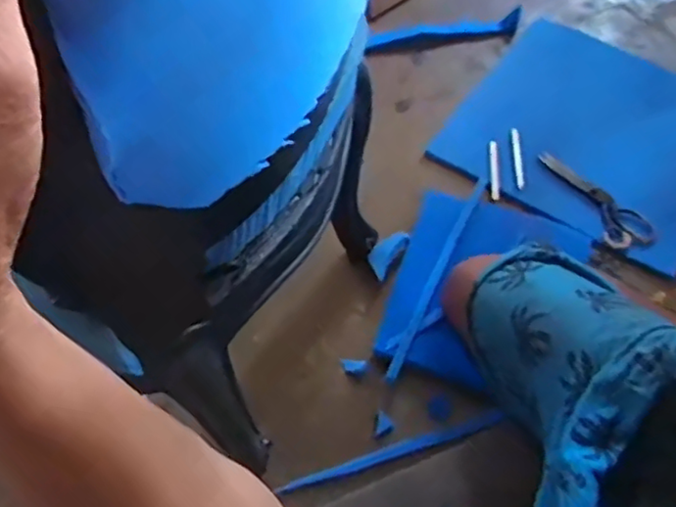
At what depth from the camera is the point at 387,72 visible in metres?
1.141

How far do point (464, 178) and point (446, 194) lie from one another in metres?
0.053

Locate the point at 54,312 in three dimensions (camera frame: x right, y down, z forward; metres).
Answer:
(-0.156, 0.033, 0.346)

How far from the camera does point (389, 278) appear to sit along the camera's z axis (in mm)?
937

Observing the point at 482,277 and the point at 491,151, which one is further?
the point at 491,151

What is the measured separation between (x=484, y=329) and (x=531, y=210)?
30.3 centimetres

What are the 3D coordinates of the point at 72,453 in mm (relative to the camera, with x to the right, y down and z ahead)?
(-87, 65, 206)

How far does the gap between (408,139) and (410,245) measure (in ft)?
0.814

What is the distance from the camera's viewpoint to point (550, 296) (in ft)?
2.355

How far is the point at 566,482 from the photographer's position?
58.6 cm

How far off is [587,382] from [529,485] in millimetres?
136

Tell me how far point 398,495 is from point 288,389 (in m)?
0.230

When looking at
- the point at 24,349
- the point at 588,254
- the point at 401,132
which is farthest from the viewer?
the point at 401,132

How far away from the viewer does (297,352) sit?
88.6 cm

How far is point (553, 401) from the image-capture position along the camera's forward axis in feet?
2.229

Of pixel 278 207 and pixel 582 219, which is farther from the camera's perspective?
pixel 582 219

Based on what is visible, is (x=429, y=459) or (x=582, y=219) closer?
(x=429, y=459)

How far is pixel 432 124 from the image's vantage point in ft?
3.729

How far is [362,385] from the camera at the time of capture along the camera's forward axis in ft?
2.899

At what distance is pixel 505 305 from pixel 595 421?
0.559ft

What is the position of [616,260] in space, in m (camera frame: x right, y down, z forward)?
(0.421, 0.011, 0.953)

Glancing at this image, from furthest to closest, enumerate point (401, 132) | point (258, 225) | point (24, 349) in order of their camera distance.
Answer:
point (401, 132) → point (258, 225) → point (24, 349)

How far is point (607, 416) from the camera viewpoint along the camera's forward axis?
611 millimetres
